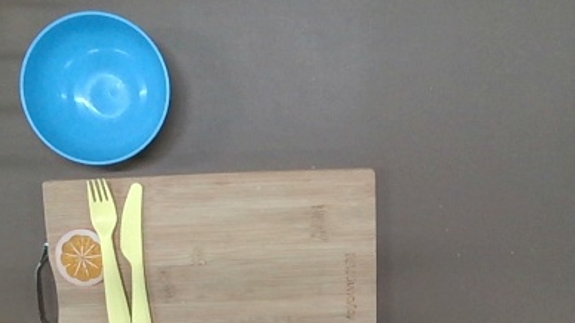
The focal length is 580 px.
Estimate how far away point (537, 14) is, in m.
0.56
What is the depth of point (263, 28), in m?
0.56
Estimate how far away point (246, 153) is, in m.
0.58
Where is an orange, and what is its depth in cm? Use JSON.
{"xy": [77, 255], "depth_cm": 57.3}
